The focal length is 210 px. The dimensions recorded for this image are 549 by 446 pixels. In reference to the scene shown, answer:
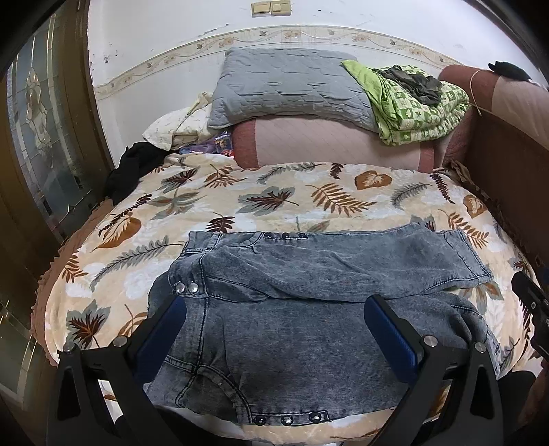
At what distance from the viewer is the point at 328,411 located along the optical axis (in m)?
0.165

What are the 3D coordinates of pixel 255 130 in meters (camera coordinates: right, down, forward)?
(-0.063, -0.370, 0.672)

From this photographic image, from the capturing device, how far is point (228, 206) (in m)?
0.522

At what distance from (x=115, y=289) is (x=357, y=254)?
1.546 ft

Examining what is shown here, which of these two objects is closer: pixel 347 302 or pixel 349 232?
pixel 347 302

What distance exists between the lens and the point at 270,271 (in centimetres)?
31.1

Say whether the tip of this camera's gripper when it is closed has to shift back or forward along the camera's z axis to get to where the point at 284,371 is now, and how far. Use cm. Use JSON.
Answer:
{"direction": "forward", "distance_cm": 7.4}

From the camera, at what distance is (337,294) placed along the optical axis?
283 mm

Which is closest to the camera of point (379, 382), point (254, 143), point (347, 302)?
point (379, 382)

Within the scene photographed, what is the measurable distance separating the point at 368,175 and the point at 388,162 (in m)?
0.138

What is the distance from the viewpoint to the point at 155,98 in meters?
0.800

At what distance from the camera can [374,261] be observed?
13.37 inches

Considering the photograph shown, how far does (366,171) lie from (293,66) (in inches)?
18.40

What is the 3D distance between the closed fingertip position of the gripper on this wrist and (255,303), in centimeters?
16.0

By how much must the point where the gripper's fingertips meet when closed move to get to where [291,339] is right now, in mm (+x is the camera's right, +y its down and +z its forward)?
(22, 93, 107)

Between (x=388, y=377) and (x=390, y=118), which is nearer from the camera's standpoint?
(x=388, y=377)

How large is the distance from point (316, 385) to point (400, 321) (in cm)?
17.4

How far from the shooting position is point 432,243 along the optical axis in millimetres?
329

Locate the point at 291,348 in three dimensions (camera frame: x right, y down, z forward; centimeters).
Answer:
(2.2, 13.5, 22.8)

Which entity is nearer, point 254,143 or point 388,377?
point 388,377

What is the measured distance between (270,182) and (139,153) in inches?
21.58

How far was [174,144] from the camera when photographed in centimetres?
70.2

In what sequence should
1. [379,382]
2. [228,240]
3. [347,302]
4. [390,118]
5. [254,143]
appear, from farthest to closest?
[254,143] → [390,118] → [228,240] → [347,302] → [379,382]

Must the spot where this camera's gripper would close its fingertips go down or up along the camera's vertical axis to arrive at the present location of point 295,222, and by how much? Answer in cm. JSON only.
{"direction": "up", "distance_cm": 6.3}

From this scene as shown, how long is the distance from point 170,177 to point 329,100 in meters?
0.602

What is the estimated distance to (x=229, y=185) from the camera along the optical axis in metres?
0.612

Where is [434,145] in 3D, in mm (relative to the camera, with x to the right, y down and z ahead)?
(662, -373, 617)
